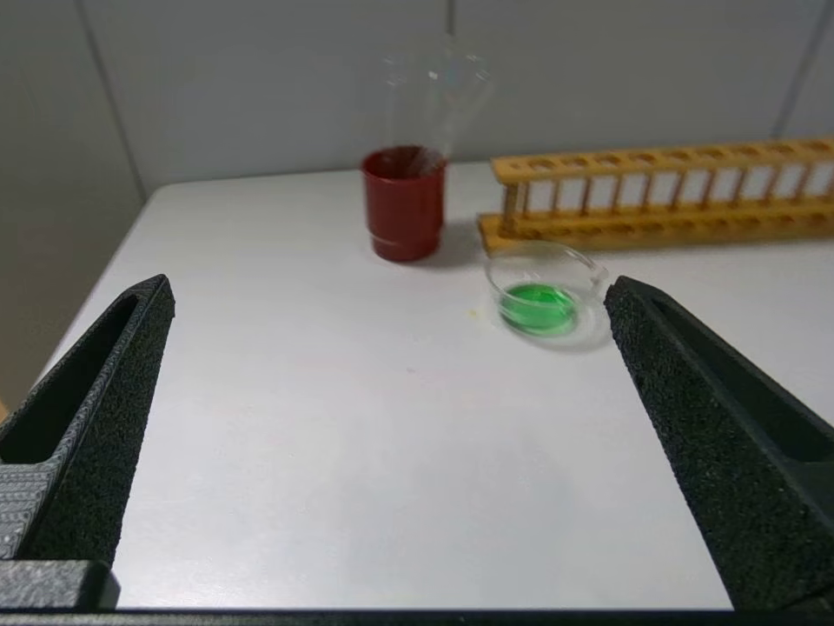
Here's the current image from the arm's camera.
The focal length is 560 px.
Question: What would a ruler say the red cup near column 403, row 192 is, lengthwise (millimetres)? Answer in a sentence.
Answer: I'd put the red cup near column 403, row 192 at 111 mm.

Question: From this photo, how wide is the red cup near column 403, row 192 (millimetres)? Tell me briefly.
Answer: About 70 mm, judging by the image.

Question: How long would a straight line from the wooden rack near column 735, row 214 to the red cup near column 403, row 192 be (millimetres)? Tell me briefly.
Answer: Best guess: 314 mm.

